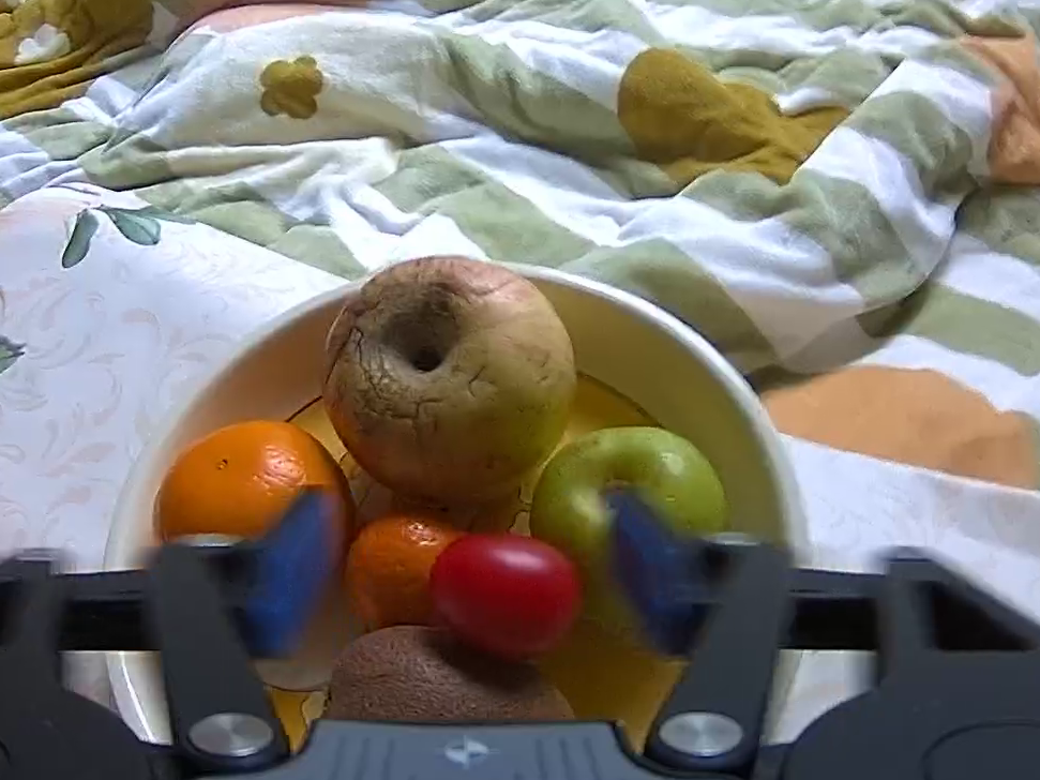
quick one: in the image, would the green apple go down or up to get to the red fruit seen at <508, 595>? down
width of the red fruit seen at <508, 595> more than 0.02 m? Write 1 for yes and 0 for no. 1
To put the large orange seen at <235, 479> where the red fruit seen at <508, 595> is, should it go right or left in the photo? right
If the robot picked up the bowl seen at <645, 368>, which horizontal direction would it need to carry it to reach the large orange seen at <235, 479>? left
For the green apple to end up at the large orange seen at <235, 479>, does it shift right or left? left
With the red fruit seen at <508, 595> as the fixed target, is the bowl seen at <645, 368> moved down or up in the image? down
